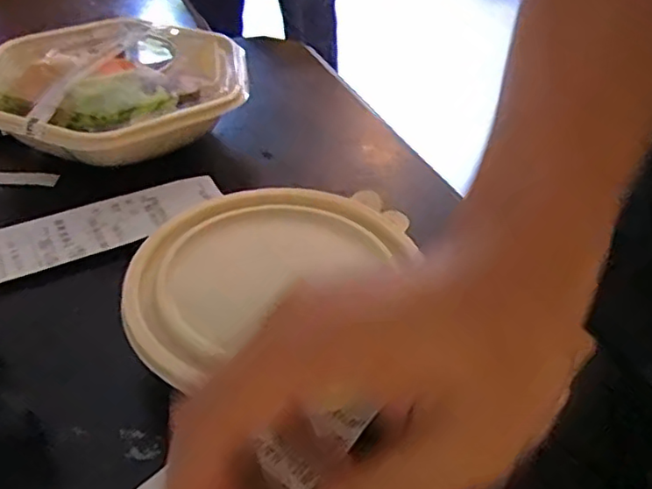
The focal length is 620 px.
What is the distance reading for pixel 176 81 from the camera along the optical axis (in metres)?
0.478

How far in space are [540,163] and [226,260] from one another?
155mm

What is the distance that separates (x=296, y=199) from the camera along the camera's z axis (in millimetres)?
353

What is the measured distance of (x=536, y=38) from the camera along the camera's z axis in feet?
0.846

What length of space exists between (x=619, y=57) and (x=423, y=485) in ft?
0.611

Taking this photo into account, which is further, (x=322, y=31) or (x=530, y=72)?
(x=322, y=31)

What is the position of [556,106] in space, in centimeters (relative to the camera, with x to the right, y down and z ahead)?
(9.2, -5.5, 25.1)

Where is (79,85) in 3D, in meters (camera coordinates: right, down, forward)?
(-0.166, -0.107, 0.411)

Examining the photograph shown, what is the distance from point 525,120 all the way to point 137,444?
21.7 centimetres

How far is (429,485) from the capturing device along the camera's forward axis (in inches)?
6.44

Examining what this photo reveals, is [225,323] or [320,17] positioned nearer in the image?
[225,323]

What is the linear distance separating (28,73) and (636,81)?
382 mm

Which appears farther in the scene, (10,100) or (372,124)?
(372,124)

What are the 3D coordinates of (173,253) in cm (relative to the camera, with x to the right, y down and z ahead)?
(-7.7, 0.5, 30.9)

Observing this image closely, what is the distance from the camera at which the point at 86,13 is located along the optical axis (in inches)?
39.87

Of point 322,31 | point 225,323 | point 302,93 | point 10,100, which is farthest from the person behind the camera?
point 322,31

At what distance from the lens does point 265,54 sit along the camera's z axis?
0.642 meters

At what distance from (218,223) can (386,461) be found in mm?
196

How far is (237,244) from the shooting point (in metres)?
0.321

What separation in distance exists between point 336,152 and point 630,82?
1.494 ft

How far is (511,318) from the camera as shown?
192 mm

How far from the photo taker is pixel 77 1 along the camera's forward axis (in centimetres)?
99.3

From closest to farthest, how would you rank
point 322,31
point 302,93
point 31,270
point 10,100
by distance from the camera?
point 31,270 < point 10,100 < point 302,93 < point 322,31
